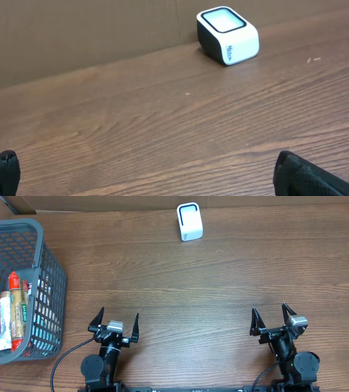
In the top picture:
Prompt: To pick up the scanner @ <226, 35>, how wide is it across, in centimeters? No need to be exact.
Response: 12

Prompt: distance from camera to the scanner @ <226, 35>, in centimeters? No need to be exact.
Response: 48

